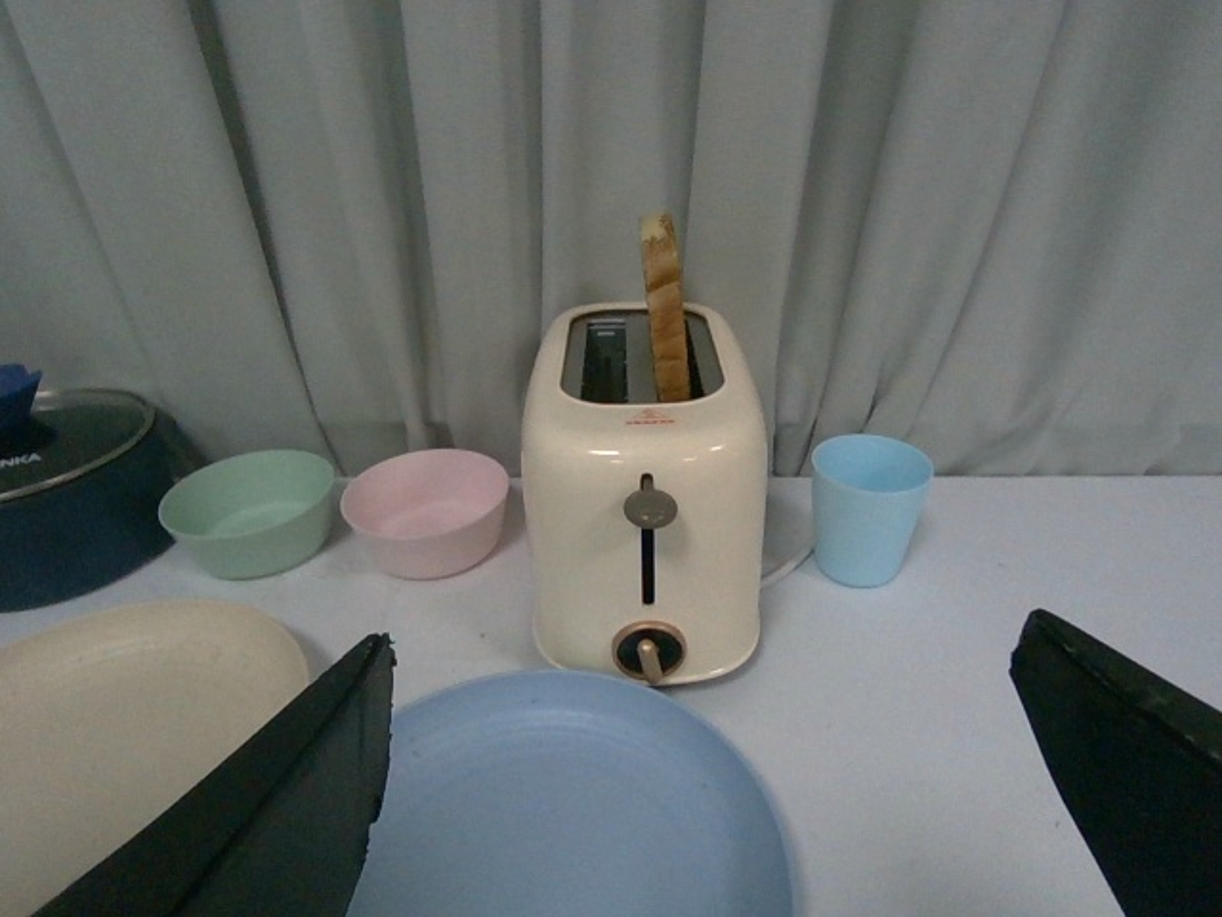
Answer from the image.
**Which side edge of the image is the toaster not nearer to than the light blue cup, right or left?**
right

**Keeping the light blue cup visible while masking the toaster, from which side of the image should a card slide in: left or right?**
left

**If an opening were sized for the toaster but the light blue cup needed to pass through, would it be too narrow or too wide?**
too wide

